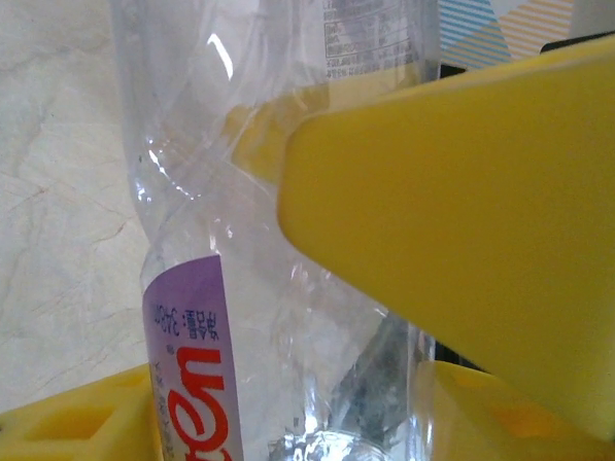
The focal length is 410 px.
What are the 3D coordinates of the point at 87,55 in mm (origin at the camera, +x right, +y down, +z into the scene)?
(-164, -131, 294)

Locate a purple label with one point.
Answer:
(195,361)

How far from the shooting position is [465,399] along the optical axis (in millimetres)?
71

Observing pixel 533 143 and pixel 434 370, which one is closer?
pixel 533 143

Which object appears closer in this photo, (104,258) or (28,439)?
(28,439)

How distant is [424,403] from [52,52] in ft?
1.061

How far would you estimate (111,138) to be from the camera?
294 mm

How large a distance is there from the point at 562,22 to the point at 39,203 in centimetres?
61.4

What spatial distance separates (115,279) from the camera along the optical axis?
0.895ft

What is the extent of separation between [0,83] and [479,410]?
31.4 cm

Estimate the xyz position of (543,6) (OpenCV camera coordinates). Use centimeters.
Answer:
(30.2, -28.7, 52.0)

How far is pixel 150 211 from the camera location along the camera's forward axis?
0.295 metres

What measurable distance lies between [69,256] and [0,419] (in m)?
0.218

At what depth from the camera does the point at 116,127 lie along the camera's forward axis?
0.980ft

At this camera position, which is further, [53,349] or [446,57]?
[446,57]

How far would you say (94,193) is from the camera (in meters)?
0.276

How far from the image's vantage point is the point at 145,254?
29.1 cm

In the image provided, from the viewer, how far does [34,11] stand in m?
0.274
